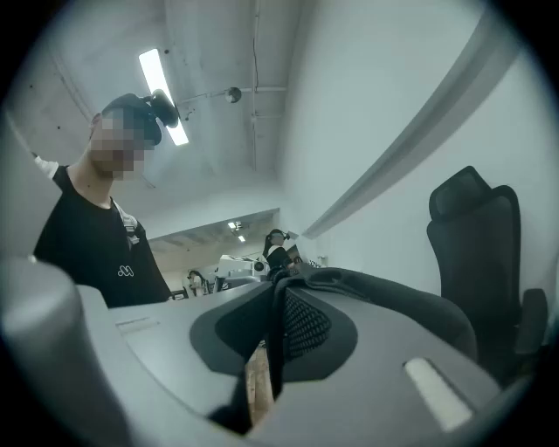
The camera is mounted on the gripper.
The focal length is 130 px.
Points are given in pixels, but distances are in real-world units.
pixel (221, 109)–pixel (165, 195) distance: 2.23 m.
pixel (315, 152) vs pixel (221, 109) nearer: Pixel (315, 152).
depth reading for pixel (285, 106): 1.77 m.
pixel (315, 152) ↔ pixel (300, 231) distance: 1.37 m.
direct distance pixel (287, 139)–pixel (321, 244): 1.83 m.
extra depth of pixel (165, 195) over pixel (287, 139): 0.42 m.
